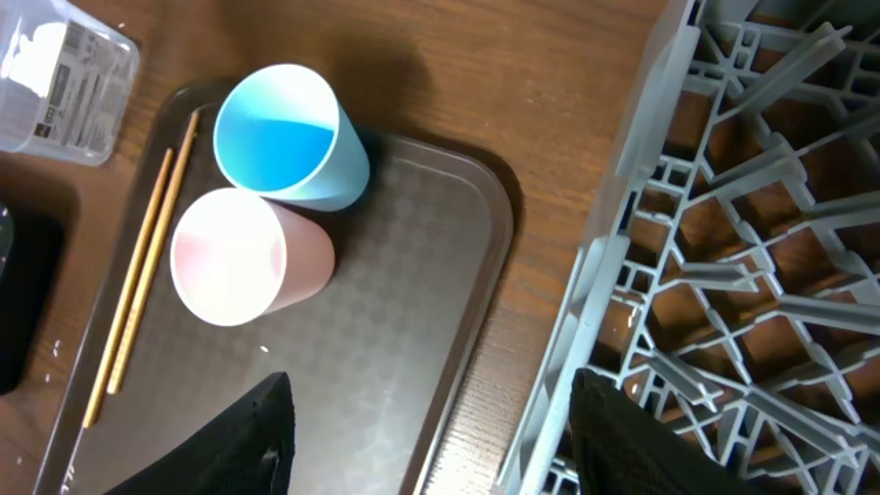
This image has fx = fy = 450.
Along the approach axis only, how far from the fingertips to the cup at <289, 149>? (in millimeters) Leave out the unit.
233

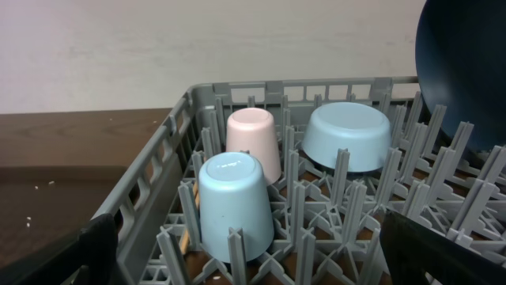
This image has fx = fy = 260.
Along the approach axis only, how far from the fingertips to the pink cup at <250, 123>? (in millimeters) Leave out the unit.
205

